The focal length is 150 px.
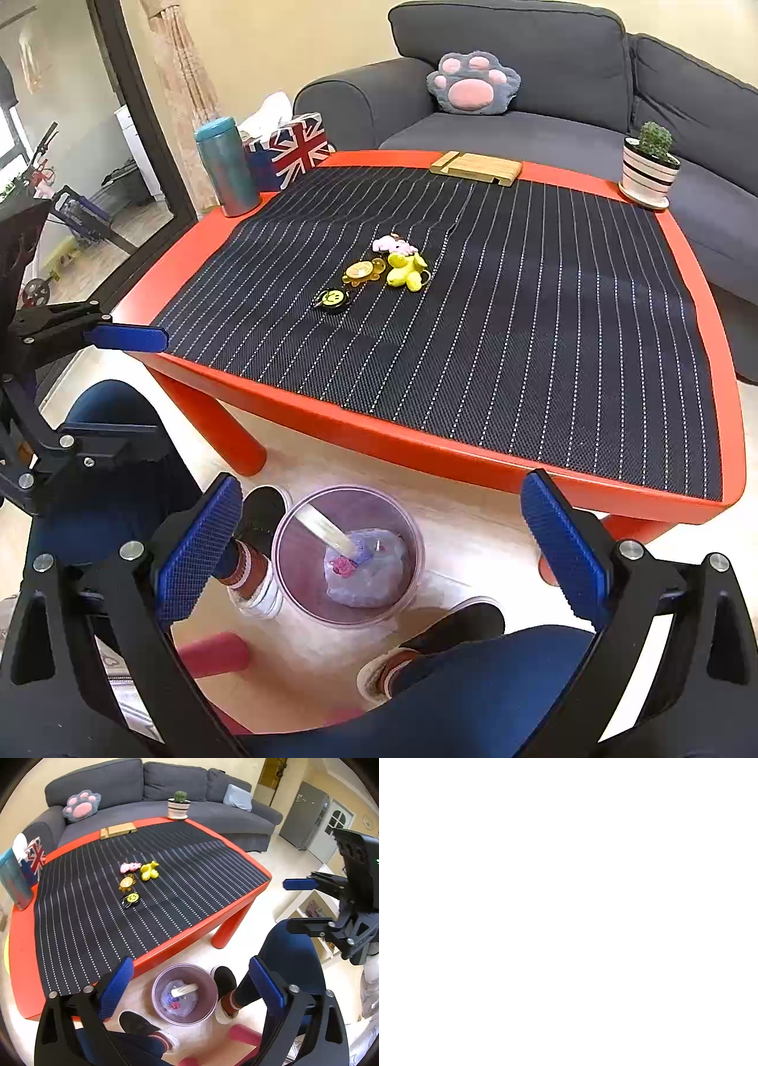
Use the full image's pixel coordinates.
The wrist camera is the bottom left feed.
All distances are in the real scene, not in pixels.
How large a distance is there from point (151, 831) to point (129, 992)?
2.128 ft

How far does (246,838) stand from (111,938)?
1.494 m

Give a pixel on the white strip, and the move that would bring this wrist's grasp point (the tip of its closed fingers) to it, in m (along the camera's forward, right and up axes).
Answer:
(185, 990), offset (0.417, -0.024, -0.258)

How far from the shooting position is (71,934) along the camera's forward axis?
183mm

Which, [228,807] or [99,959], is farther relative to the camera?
[228,807]

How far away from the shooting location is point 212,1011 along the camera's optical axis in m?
0.381

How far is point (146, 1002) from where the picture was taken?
1.753 ft

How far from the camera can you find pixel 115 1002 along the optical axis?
0.235ft

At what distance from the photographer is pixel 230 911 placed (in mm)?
282

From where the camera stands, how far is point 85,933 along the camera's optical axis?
191 mm

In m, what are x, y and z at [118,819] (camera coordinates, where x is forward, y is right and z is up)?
(0.565, -0.382, 0.519)

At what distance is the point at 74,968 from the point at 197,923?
0.213 m

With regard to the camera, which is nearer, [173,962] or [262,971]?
[262,971]

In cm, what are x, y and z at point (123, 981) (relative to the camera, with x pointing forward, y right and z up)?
(8.6, -4.6, -4.4)

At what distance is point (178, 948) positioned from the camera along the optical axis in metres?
0.231

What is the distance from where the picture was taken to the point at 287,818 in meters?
2.143

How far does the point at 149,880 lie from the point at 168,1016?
488mm

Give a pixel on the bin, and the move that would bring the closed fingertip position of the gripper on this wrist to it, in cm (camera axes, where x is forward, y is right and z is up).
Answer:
[156, 985], offset (29.0, -11.0, -17.9)
